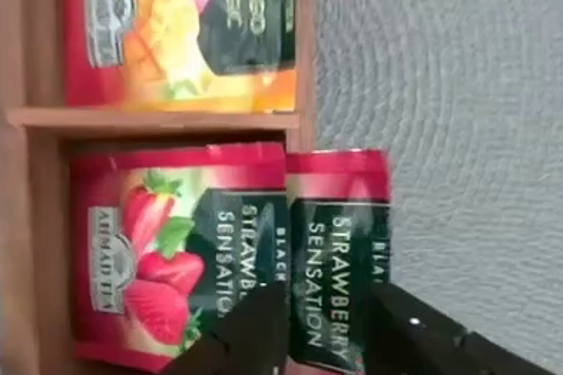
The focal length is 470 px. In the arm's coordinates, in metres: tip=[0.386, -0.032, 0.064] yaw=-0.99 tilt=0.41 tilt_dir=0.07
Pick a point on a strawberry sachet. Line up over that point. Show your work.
Strawberry sachet: at (335, 288)
Spot straight below the gripper: (323, 292)
Offset right in the picture ≈ 0.003 m
Offset up in the picture ≈ 0.001 m
Picture right, in the arm's axes = (cos(yaw), sin(yaw)) = (cos(-0.99), sin(-0.99)) = (0.549, -0.836)
Picture up, in the arm's axes = (-sin(yaw), cos(yaw)) = (0.836, 0.549)
Move = offset right · picture right + offset up · picture up = 0.003 · (0.549, -0.836) + 0.001 · (0.836, 0.549) = (0.002, -0.002) m
Target = tip + move = (0.386, -0.032) + (0.002, -0.002) = (0.388, -0.034) m
Distance to move = √(0.002² + (-0.002)²) = 0.003 m
Lined up already (within 0.02 m)? 0.003 < 0.02, so yes
